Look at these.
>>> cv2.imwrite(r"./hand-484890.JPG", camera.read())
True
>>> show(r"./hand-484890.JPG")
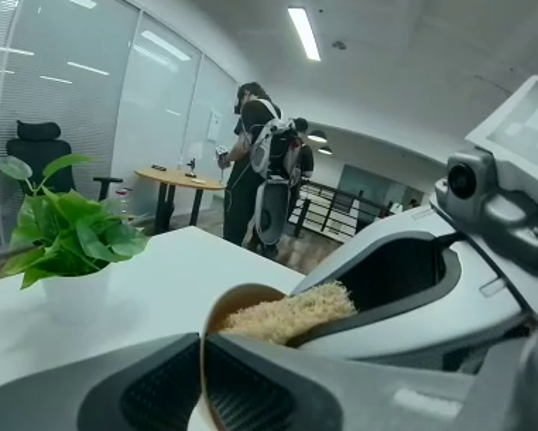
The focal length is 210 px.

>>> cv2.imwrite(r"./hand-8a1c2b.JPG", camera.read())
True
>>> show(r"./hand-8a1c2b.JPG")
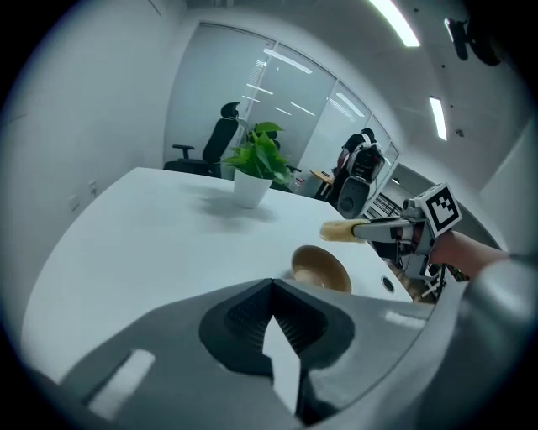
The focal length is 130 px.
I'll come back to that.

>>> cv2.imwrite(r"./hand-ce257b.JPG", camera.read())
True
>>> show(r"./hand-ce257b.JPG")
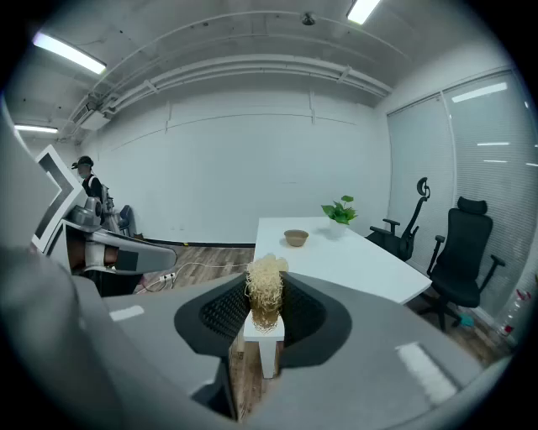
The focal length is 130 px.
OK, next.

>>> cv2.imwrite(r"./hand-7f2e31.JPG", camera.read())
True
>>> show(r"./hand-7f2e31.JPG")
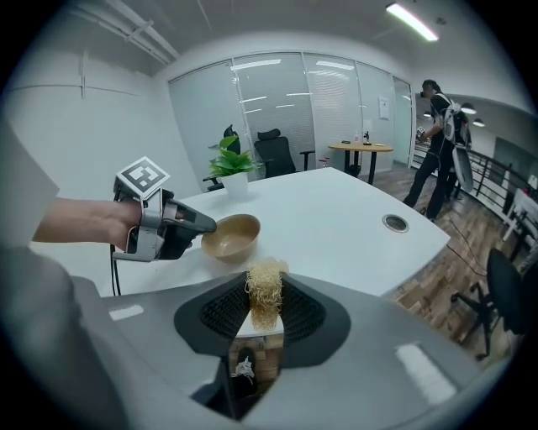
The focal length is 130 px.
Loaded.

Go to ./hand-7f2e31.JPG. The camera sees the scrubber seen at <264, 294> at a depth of 85mm.
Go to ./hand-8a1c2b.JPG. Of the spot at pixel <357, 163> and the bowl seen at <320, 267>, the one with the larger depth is the spot at pixel <357, 163>.
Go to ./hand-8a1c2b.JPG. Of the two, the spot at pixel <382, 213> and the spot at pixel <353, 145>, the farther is the spot at pixel <382, 213>.
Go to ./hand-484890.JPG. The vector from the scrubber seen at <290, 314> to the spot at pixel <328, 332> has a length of 20mm.
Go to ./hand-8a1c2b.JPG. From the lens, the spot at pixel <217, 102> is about 1234mm away.
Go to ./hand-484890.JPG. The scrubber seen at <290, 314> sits 101mm from the camera.
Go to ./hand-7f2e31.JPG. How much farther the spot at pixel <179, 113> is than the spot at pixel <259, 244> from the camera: 1179mm.
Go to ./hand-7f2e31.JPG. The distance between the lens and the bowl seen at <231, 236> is 271mm.
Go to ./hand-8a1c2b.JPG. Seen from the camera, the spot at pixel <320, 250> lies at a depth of 235mm.
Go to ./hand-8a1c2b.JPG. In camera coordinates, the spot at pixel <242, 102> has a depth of 1315mm.
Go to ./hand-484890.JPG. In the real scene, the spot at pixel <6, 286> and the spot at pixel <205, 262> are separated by 419mm, point to point.
